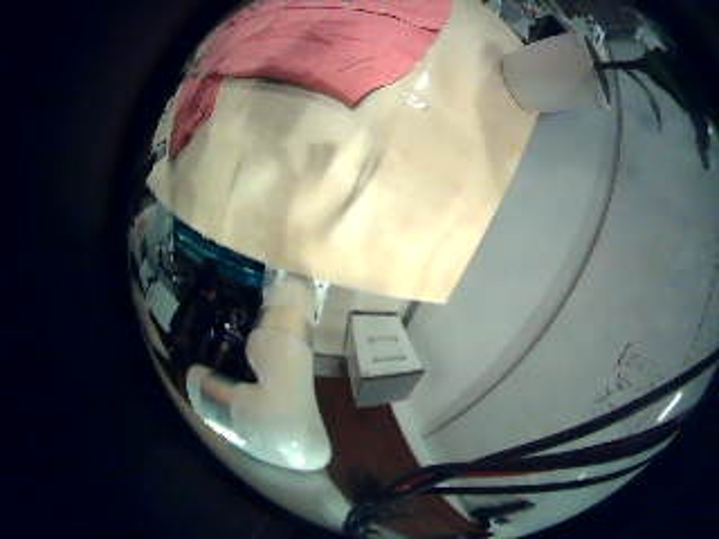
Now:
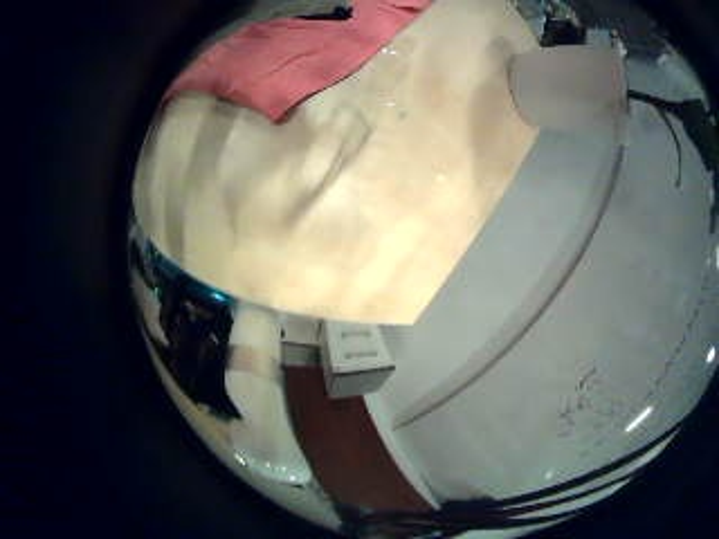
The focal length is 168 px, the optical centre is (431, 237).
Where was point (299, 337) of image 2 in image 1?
[328, 348]
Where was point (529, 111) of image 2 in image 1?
[523, 100]
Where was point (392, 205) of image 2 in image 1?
[422, 180]
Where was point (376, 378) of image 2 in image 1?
[405, 383]
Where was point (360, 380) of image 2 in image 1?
[388, 385]
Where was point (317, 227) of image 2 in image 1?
[363, 197]
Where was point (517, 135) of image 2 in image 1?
[518, 121]
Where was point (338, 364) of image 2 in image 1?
[366, 368]
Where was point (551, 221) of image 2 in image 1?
[566, 205]
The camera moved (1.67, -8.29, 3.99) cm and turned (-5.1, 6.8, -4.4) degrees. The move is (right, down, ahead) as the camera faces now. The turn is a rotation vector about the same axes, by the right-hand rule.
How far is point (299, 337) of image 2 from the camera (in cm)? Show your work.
Same point in image 1: (328, 348)
Lens distortion: too large to triangulate
Depth ≈ 106.8 cm
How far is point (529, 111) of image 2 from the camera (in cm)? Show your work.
Same point in image 1: (523, 100)
Lens distortion: too large to triangulate
Depth ≈ 24.0 cm
